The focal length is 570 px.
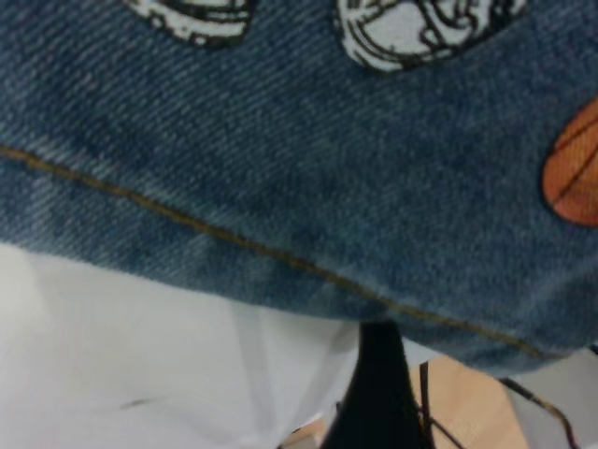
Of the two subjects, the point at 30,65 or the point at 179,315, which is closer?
the point at 30,65

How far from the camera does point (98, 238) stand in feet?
0.311

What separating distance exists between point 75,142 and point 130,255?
0.022 m

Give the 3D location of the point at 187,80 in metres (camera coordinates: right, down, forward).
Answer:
(-0.017, -0.022, 0.083)

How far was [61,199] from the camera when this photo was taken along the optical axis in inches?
3.52

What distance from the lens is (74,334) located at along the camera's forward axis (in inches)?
4.74

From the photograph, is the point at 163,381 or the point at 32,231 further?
the point at 163,381

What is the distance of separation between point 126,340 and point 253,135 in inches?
2.39

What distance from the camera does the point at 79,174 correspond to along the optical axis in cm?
8.8

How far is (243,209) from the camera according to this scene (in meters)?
0.097

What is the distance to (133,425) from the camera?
149 mm

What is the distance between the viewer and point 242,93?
0.278 ft

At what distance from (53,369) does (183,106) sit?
7.4 centimetres

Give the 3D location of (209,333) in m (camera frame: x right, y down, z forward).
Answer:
(-0.021, 0.023, 0.128)

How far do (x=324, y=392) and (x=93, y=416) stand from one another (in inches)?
2.30

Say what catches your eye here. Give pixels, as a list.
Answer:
- leg hem [280,256]

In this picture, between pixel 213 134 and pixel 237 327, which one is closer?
pixel 213 134

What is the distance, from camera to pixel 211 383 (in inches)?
5.59
